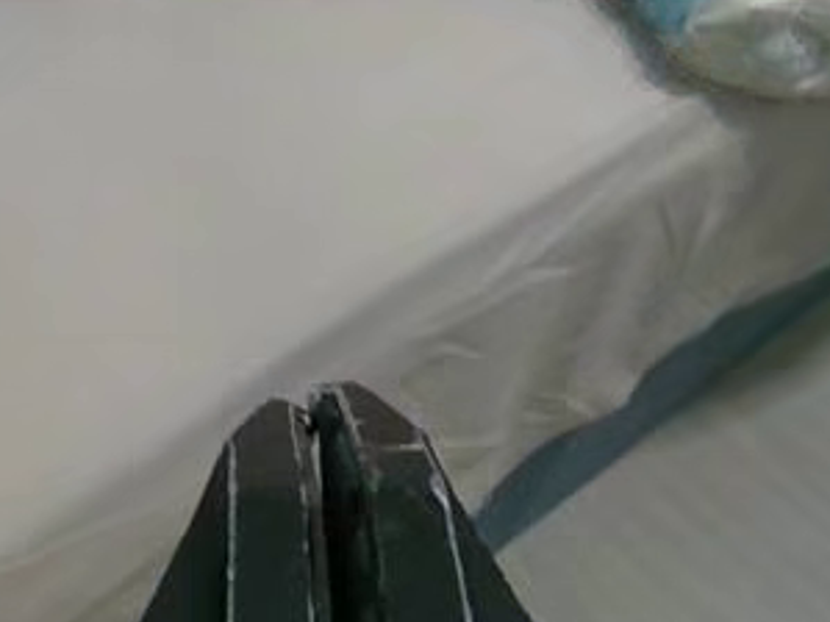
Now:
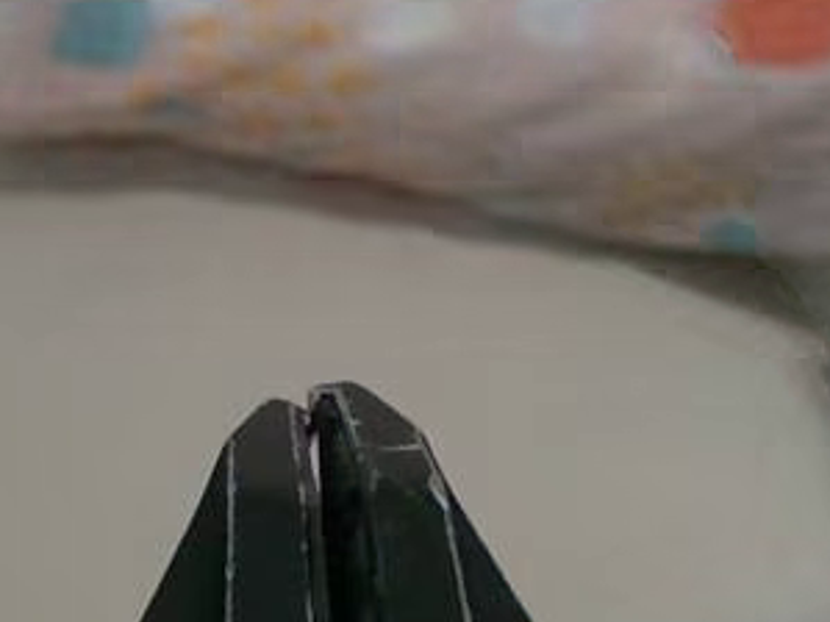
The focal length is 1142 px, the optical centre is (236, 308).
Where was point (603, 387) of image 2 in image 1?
[449, 13]
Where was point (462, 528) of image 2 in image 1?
on the gripper
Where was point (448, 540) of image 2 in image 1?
on the gripper
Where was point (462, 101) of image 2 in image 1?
out of view
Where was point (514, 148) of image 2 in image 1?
out of view
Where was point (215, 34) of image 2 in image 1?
out of view
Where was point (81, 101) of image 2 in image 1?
out of view
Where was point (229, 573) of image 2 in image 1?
on the gripper
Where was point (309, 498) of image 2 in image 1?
on the gripper
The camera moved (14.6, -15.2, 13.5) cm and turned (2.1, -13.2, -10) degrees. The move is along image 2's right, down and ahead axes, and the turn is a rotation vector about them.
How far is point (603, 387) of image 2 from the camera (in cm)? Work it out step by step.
In image 1: (449, 13)
Lens distortion: small
Corrected for the turn = (449, 13) rotated by (-2.1, 13.2, 10) degrees = (784, 104)
Parallax in y = 104 - 387 = -283 px
Pixels from centre = 104 - 308 = -204 px
Depth = (focal length * move down - pixels from centre * move ahead) / parallax = (1142 * (-15.2) - (-204) * 13.5) / (-283) = (-17358.4 - (-2754)) / (-283) = -14604.4 / (-283) = 51.6 cm
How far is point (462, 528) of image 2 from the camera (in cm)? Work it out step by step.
In image 1: it moves with the camera, so can't triangulate
Depth by eye: about 8.0 cm
